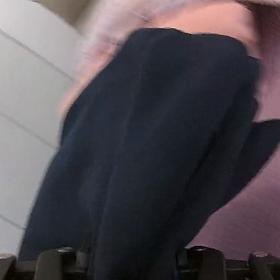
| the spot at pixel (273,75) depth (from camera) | 0.39 metres |
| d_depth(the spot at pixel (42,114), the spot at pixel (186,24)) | 1.08 metres |
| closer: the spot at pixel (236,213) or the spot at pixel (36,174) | the spot at pixel (236,213) |
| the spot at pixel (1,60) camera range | 1.48 metres |
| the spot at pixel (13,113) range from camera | 1.44 metres |
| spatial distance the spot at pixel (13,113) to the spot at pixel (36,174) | 0.37 metres |
